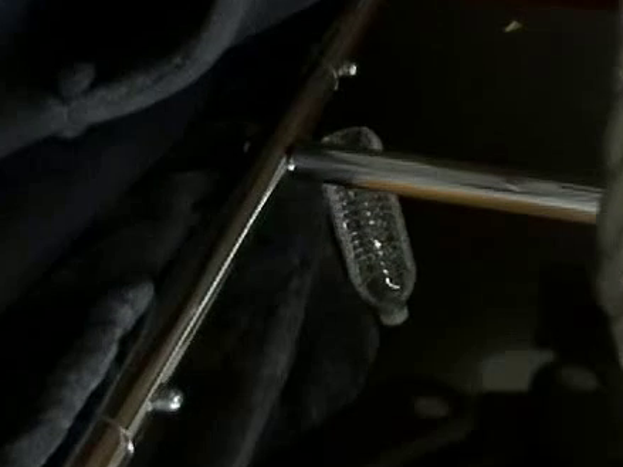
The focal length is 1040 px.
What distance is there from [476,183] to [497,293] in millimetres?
522

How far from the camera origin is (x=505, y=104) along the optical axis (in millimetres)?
981

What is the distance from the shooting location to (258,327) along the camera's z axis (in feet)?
2.263

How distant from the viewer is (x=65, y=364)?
1.149ft

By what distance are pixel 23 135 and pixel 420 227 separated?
0.740m

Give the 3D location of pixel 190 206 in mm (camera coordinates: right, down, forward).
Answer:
(-54, -12, 486)

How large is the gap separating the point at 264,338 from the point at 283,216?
0.431ft

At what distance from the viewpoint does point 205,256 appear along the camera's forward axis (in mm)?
463

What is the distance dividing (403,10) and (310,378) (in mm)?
355

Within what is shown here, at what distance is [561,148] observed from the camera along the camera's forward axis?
0.989 meters

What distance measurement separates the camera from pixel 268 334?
69.5 centimetres

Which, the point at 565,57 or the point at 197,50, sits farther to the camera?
the point at 565,57

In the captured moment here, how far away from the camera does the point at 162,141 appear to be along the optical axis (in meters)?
0.517

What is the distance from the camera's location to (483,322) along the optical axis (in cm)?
108.8

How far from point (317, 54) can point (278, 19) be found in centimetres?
7.7

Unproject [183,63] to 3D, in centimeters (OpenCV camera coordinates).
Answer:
(-4.2, -5.7, 35.5)

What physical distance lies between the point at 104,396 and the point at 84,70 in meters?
0.112

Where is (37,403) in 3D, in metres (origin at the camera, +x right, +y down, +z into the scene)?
(-0.083, 0.052, 0.331)

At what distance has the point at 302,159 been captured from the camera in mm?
575
